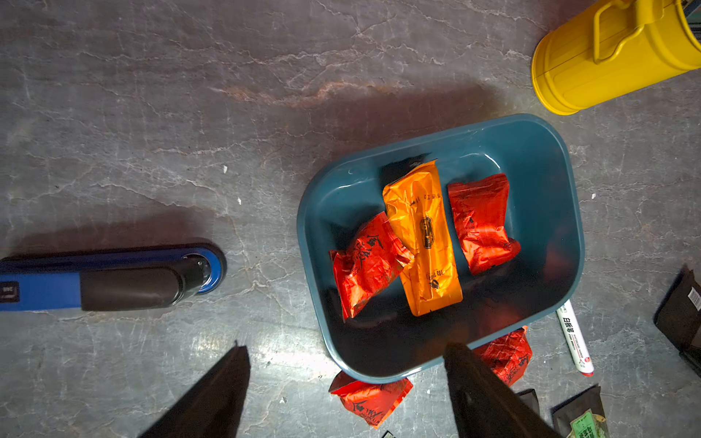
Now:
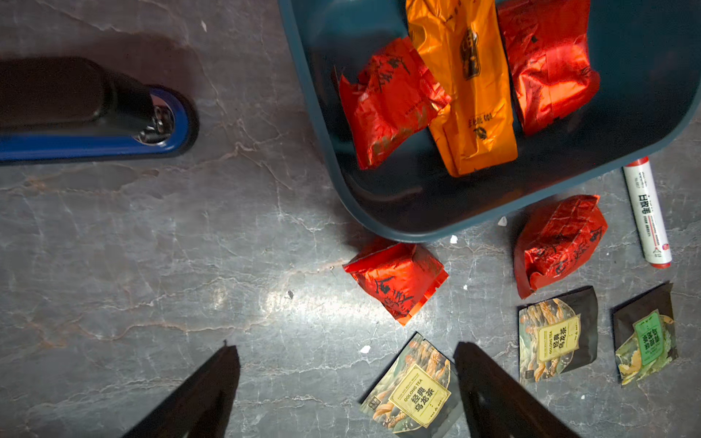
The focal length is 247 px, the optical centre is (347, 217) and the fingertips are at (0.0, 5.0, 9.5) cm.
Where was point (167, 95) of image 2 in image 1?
[208, 253]
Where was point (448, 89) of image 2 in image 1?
[412, 245]
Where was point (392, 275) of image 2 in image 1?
[365, 399]
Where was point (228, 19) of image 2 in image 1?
[257, 196]
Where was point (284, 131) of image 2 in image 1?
[290, 271]
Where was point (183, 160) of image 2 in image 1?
[212, 294]
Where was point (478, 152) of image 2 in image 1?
[432, 298]
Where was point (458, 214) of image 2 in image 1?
[417, 354]
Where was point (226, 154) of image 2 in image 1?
[245, 290]
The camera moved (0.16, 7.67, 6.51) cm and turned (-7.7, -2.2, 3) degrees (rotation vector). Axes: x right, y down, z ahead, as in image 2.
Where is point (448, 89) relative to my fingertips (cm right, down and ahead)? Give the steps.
Match in image 1: (412, 245)
Lens distortion: small, but non-square pixels can throw off triangulation
Depth ≈ 17.3 cm
Right of the camera ≈ 7.1 cm
Down from the camera ≈ -8.4 cm
From the fingertips = (right, down, depth) - fingertips = (7.1, -8.4, 17.3) - (0.0, 5.0, 9.5) = (7.1, -13.4, 7.8) cm
Is that point where the fingertips would close? no
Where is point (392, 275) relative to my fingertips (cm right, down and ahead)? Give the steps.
Match in image 1: (365, 399)
Lens distortion: small, but non-square pixels can throw off triangulation
Depth ≈ 15.2 cm
Right of the camera ≈ 2.7 cm
Down from the camera ≈ 3.4 cm
From the fingertips = (right, down, depth) - fingertips = (2.7, 3.4, 15.2) - (0.0, 5.0, 9.5) = (2.7, -1.6, 5.7) cm
Is that point where the fingertips would close? no
